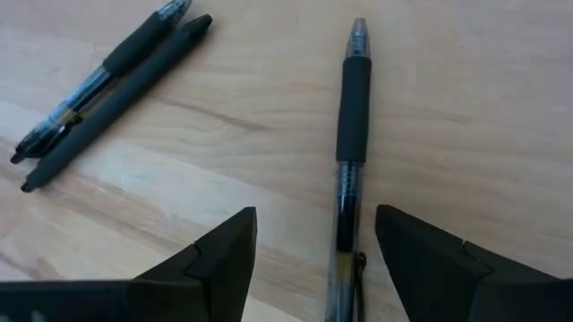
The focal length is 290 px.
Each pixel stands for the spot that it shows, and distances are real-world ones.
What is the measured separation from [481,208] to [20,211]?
238mm

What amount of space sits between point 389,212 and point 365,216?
0.038 ft

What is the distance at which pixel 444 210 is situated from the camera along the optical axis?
0.100 metres

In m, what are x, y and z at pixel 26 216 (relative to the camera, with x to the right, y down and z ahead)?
(-0.155, 0.031, 0.170)

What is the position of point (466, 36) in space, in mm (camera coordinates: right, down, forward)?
(61, -44, 99)

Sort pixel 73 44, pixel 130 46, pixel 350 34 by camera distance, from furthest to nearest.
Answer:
pixel 73 44 > pixel 130 46 > pixel 350 34

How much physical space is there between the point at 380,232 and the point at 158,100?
0.117 m

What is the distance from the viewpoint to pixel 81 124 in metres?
0.149

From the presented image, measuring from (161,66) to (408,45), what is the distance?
10.7 centimetres

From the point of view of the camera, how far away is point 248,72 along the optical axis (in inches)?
4.93

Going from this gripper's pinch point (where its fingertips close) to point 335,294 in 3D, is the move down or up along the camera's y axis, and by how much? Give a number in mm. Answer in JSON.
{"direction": "down", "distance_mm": 30}

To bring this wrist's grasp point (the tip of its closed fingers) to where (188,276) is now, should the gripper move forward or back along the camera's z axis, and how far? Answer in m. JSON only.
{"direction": "back", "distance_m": 0.051}

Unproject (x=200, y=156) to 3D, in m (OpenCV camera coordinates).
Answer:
(-0.040, -0.004, 0.132)

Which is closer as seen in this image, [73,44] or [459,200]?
[459,200]

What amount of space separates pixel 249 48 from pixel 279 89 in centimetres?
2.4

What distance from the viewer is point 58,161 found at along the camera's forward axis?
0.155 meters

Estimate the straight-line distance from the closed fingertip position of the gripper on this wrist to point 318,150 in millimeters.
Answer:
25

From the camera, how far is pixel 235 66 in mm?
127

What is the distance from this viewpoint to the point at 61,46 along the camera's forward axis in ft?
0.539

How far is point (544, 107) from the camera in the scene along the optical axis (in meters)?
0.091

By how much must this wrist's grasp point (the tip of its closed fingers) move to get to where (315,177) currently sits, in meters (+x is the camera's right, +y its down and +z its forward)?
(0.000, -0.014, 0.005)

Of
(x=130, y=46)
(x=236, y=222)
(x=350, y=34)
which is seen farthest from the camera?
(x=130, y=46)

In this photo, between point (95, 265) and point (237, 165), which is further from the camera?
point (95, 265)

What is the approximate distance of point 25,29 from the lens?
17.5 cm

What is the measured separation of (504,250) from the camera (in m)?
0.094

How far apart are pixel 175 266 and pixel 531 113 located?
11.4 cm

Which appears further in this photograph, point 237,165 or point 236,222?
point 237,165
